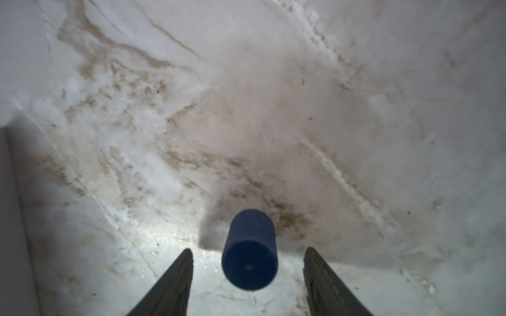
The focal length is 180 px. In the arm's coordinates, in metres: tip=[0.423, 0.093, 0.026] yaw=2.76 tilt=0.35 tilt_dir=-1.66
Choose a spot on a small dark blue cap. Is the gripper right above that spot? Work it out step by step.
Small dark blue cap: at (250, 252)
Where the gripper would land: (247, 257)
Gap right in the picture ≈ 0.003 m
Gap up in the picture ≈ 0.014 m
Picture right, in the arm's axes = (cos(yaw), sin(yaw)) = (cos(2.76), sin(2.76)) = (-0.928, 0.372)
Picture up, in the arm's axes = (-sin(yaw), cos(yaw)) = (-0.372, -0.928)
Move = gap right · picture right + gap up · picture up = 0.003 · (-0.928, 0.372) + 0.014 · (-0.372, -0.928) = (-0.008, -0.012) m
New position = tip + move = (0.423, 0.093) + (-0.008, -0.012) = (0.415, 0.081) m
Length of the move = √((-0.008)² + (-0.012)²) = 0.014 m
Lined up (within 0.02 m)? 0.014 < 0.02, so yes
